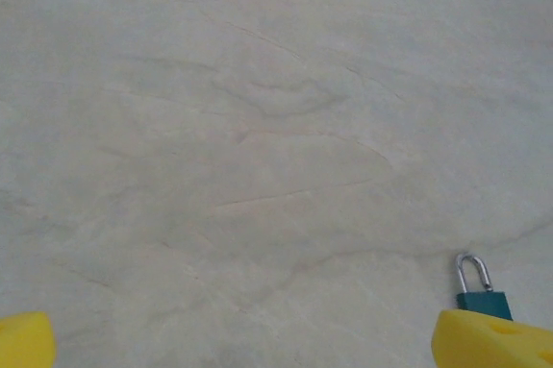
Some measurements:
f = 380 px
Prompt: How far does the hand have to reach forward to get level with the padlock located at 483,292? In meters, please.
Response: 0.096m

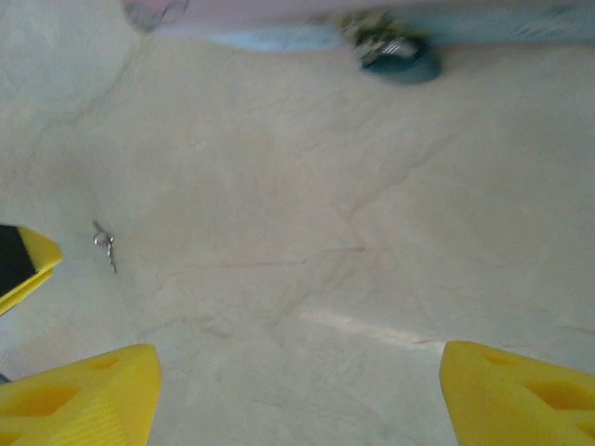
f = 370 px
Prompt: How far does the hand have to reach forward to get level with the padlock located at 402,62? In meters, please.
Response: 0.073m

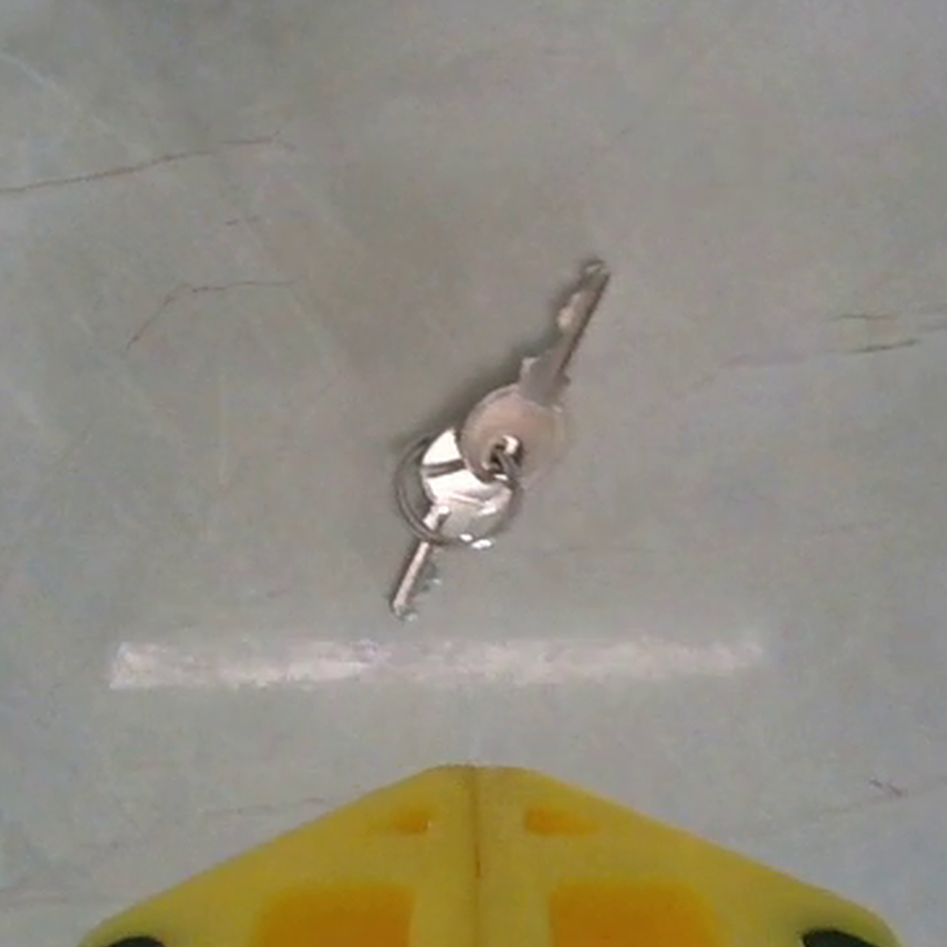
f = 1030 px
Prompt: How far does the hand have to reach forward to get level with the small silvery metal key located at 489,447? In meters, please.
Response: 0.049m

